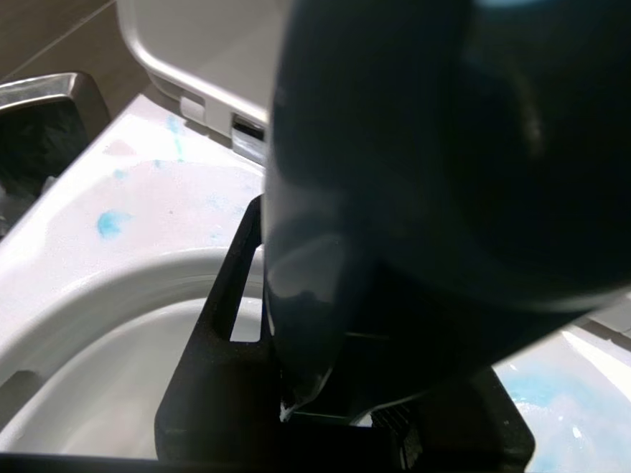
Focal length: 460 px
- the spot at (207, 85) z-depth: 27.5 cm.
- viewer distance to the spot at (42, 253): 26.1 cm.
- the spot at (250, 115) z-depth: 27.1 cm.
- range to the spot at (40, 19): 54.6 cm.
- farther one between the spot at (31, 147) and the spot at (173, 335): The spot at (31, 147).
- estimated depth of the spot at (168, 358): 32.4 cm.
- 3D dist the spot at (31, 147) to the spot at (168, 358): 39.7 cm.
